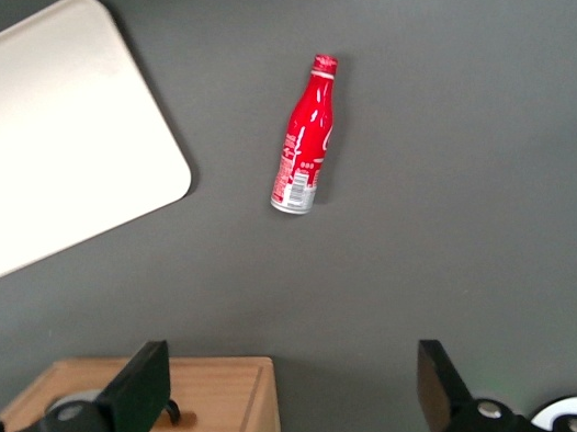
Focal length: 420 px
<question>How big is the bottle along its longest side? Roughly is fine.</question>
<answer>7 inches</answer>
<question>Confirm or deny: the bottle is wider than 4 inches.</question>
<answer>No</answer>
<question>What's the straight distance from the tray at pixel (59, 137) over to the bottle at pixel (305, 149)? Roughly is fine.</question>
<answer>13 inches</answer>
